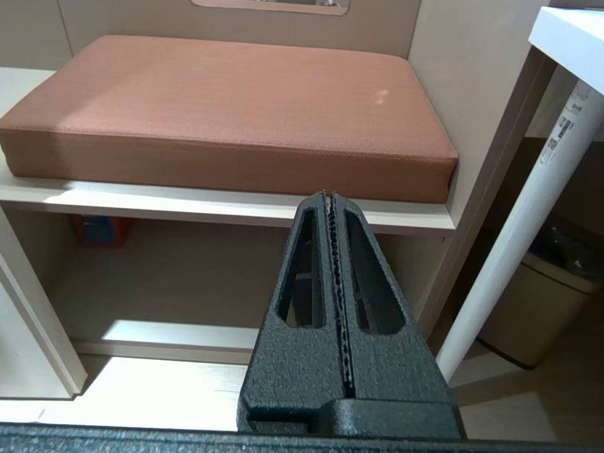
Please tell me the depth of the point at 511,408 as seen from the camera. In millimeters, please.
Looks like 860 mm.

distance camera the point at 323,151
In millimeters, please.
Around 590 mm.

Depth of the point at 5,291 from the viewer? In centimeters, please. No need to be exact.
I'd say 57 cm.

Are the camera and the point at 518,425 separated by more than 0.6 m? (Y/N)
Y.

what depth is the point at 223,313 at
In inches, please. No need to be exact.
It's 35 in away.

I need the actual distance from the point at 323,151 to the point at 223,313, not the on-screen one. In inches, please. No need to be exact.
Just about 19 in.

